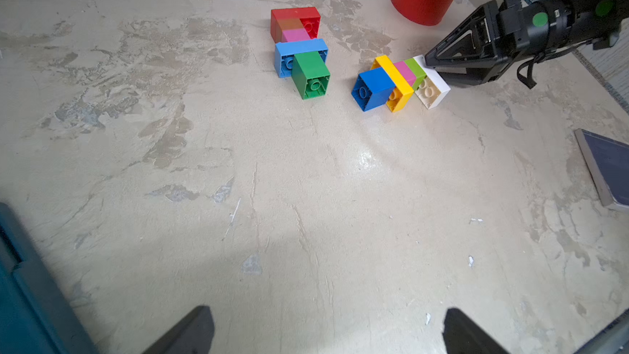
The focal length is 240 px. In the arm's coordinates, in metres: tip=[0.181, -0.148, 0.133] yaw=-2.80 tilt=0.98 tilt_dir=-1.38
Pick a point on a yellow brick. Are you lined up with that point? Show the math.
Yellow brick: pixel (403, 91)
Going straight down, the gripper lands at: (298, 320)
Offset right in the image ≈ 0.110 m
Offset up in the image ≈ 0.232 m
Image right, in the arm's axes = (cos(yaw), sin(yaw)) = (cos(-2.80), sin(-2.80)) = (-0.942, -0.335)
Image up, in the arm's axes = (-sin(yaw), cos(yaw)) = (0.335, -0.942)
Move = offset right × image right + offset up × image up = 0.110 × (-0.942, -0.335) + 0.232 × (0.335, -0.942) = (-0.026, -0.255) m
Goal = tip + move = (0.181, -0.148) + (-0.026, -0.255) = (0.155, -0.403) m
Length of the move = √((-0.026)² + (-0.255)²) = 0.256 m
Lined up (within 0.02 m)? 0.256 ≥ 0.02, so no
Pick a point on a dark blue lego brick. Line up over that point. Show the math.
Dark blue lego brick: pixel (374, 85)
Going straight down, the gripper lands at: (298, 320)
Offset right in the image ≈ 0.072 m
Offset up in the image ≈ 0.231 m
Image right, in the arm's axes = (cos(yaw), sin(yaw)) = (cos(-2.80), sin(-2.80)) = (-0.942, -0.335)
Image up, in the arm's axes = (-sin(yaw), cos(yaw)) = (0.335, -0.942)
Move = offset right × image right + offset up × image up = 0.072 × (-0.942, -0.335) + 0.231 × (0.335, -0.942) = (0.010, -0.242) m
Goal = tip + move = (0.181, -0.148) + (0.010, -0.242) = (0.191, -0.390) m
Length of the move = √(0.010² + (-0.242)²) = 0.242 m
Lined up before moving (within 0.02 m)? 0.242 ≥ 0.02, so no
